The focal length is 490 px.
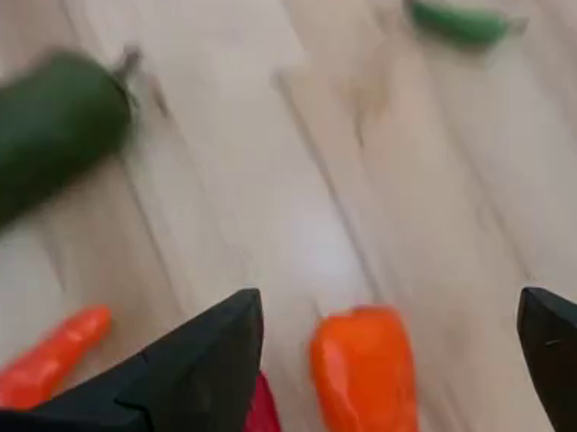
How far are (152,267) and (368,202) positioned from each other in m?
0.097

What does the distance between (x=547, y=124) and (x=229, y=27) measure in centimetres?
16.5

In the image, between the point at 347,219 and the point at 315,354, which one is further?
the point at 347,219

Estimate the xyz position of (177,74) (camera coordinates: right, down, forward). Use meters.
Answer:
(-0.051, -0.065, 0.235)

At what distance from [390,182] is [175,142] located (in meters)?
0.099

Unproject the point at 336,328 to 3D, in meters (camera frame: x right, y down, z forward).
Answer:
(0.018, 0.042, 0.180)

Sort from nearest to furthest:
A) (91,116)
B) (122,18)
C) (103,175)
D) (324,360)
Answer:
1. (324,360)
2. (91,116)
3. (103,175)
4. (122,18)

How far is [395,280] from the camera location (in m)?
0.209

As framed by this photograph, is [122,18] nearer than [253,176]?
No

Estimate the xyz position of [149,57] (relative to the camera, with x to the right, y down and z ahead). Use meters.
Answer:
(-0.063, -0.073, 0.237)

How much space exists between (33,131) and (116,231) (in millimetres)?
48

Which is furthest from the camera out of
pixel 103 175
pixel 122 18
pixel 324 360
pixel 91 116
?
pixel 122 18

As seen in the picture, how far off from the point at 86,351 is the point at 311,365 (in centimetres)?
8.8

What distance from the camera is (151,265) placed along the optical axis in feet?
0.685

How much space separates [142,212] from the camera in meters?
0.215

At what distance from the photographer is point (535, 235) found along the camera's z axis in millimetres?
217

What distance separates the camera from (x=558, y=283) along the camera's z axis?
21.0cm

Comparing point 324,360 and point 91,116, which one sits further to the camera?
point 91,116

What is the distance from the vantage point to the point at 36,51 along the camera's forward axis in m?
0.236

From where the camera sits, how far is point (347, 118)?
0.758 ft

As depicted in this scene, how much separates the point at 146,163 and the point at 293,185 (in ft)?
0.211

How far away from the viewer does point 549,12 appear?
0.253m

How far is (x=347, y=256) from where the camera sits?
212 mm
